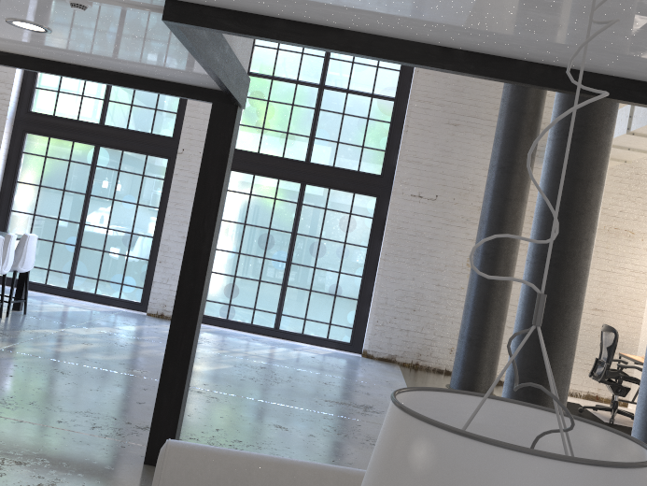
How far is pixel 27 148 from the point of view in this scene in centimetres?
1185

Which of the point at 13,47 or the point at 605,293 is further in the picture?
the point at 605,293

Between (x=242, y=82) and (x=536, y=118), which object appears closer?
(x=242, y=82)

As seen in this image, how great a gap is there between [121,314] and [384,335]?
3.55 metres

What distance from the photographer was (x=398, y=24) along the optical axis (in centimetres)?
284

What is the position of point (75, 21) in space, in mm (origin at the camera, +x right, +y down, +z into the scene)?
(-1145, -1022, 3769)

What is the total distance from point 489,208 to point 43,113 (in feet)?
21.2

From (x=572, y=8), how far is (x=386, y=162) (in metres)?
9.28

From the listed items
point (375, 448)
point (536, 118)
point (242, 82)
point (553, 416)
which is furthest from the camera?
point (536, 118)

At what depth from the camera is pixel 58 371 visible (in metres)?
6.96

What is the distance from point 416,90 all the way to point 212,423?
6534mm

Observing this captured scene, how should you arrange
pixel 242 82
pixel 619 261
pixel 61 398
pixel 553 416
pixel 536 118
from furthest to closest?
pixel 619 261 > pixel 536 118 > pixel 61 398 > pixel 242 82 > pixel 553 416

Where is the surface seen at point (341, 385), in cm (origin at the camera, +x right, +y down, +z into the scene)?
(19, 151, 885)

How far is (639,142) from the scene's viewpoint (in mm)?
8189

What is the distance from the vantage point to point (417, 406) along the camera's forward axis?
117 cm

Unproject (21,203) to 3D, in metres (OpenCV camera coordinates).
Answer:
(-4.35, -0.57, 11.85)

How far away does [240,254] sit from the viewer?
11.7 meters

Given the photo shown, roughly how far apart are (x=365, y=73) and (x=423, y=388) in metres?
10.8

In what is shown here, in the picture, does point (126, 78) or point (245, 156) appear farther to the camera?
point (245, 156)

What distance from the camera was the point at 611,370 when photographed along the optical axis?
33.4ft

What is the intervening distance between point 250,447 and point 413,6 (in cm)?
391

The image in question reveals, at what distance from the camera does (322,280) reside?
11.7 metres

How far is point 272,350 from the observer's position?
1044cm
